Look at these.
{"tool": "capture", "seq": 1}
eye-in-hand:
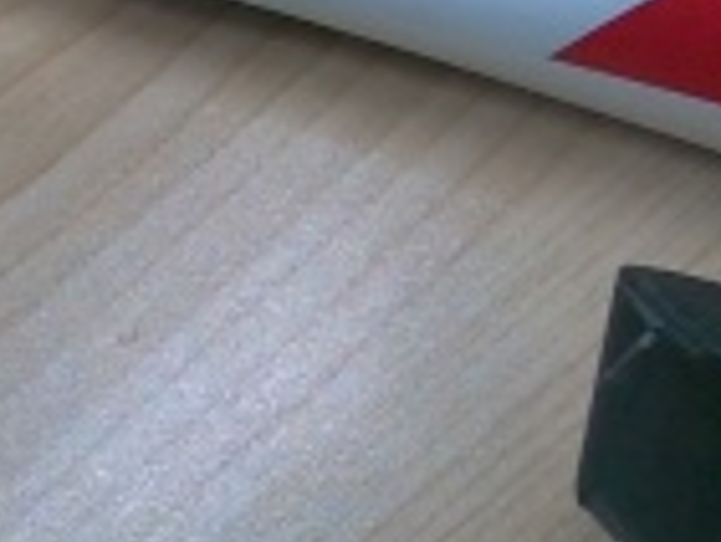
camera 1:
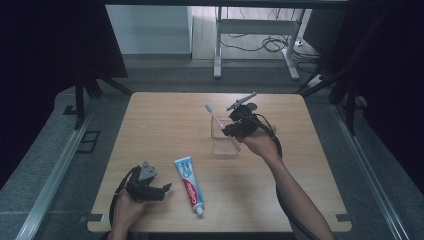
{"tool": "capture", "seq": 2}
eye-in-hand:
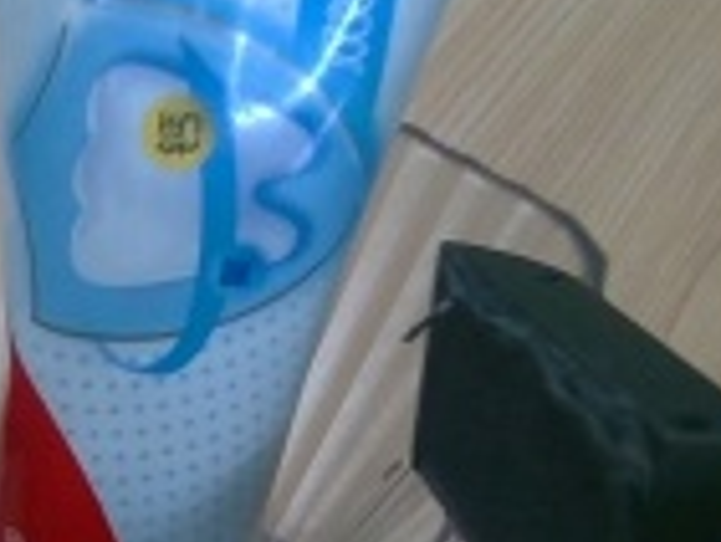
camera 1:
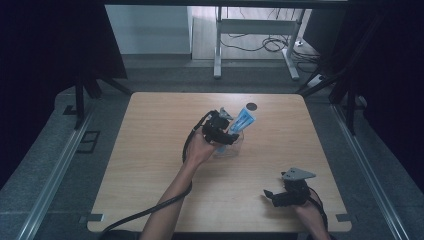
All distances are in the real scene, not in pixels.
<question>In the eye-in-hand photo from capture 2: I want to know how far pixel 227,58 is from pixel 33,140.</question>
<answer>16 millimetres</answer>
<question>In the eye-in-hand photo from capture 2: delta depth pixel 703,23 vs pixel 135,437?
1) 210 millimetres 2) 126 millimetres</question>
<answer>1</answer>
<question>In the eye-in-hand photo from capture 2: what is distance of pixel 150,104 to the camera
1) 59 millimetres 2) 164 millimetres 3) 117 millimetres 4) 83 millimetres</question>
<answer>4</answer>
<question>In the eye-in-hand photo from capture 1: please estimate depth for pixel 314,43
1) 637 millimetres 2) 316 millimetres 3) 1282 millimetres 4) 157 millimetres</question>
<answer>4</answer>
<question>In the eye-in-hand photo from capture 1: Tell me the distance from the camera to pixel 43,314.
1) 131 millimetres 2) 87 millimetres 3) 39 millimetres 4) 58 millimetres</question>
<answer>1</answer>
